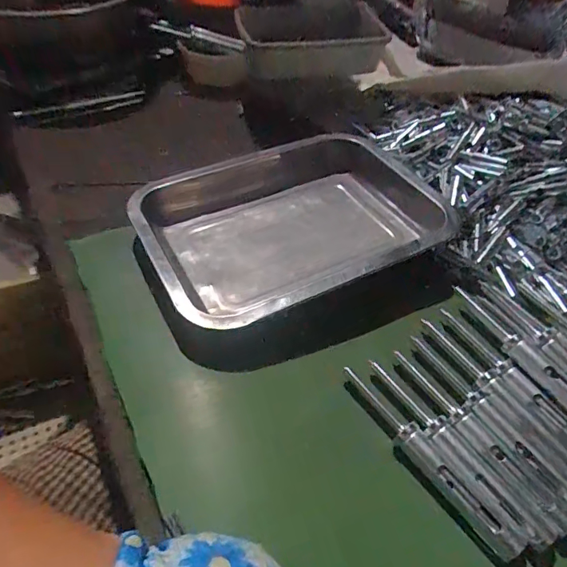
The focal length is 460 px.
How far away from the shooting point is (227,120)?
606 millimetres

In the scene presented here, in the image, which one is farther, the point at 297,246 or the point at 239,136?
the point at 239,136

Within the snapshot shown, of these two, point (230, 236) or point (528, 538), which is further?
point (230, 236)

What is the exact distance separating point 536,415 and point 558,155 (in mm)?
258

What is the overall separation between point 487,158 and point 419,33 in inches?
12.66

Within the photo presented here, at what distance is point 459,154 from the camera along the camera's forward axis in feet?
1.531

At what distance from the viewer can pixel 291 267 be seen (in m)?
0.405

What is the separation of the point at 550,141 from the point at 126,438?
451 mm

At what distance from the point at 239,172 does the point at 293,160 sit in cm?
6.0

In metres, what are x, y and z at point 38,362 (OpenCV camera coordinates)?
(-0.466, 0.150, 0.872)

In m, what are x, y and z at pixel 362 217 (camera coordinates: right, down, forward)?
(0.076, -0.064, 0.445)

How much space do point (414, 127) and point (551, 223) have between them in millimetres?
190

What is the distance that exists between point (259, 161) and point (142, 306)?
19.1 centimetres

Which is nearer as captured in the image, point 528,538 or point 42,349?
point 528,538

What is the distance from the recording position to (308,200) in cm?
46.4

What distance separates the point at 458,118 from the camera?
0.493 metres

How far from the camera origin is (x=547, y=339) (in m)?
0.329

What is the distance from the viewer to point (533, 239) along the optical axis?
41.2 centimetres

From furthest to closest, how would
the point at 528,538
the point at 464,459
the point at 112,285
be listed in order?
the point at 112,285 → the point at 464,459 → the point at 528,538

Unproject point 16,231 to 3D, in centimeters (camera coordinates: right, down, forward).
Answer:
(-51.4, -10.1, 88.2)

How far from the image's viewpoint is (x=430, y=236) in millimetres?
373

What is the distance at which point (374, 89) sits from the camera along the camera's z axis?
59.3cm

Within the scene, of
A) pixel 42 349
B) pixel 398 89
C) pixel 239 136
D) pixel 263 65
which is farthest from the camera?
pixel 42 349
